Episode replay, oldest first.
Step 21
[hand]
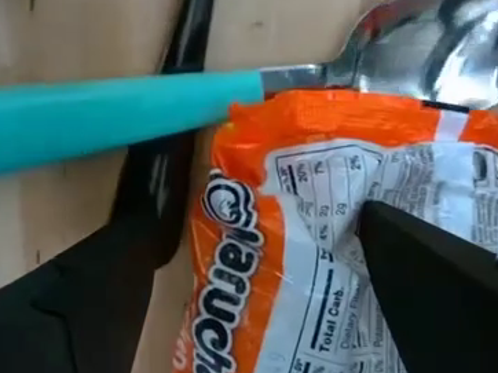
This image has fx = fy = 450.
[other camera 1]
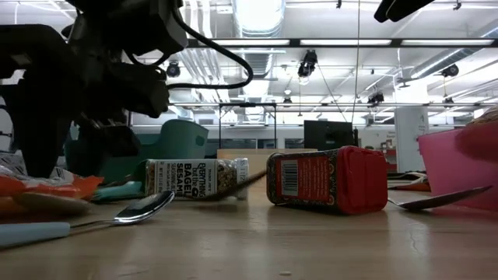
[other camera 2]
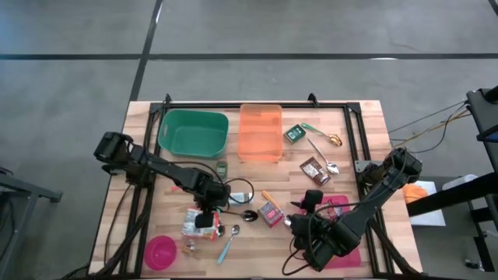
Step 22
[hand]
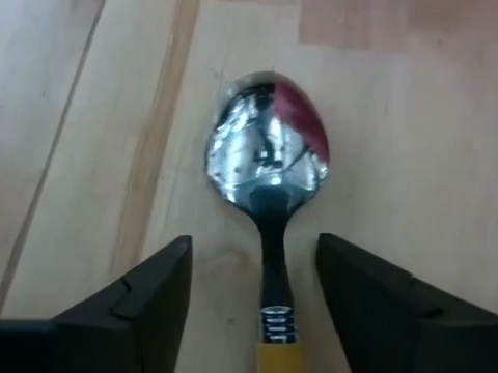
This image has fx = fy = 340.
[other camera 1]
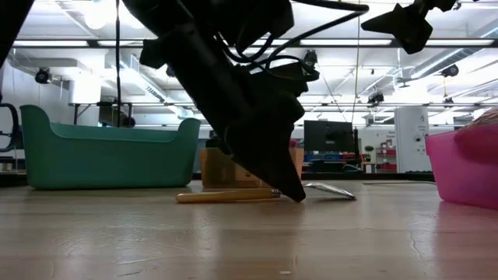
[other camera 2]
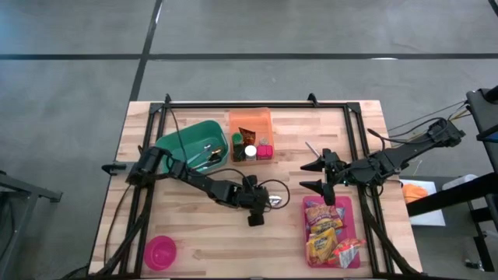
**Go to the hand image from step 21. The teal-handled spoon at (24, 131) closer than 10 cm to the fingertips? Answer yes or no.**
Yes.

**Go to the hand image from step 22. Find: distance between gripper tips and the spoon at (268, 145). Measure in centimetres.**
3

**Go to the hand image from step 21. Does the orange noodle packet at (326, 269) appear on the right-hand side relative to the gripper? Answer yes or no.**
Yes.

